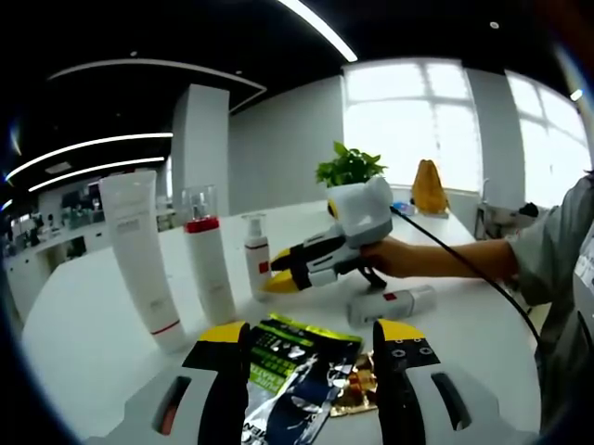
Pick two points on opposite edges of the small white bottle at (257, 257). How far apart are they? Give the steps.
Physical size ≈ 3.3 cm
Edges: (246, 258), (269, 256)
Size in pixels = √((269 − 246)² + (258 − 256)²) = 23 px
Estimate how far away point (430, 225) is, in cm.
73.0
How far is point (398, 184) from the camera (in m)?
2.193
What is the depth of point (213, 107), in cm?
232.0
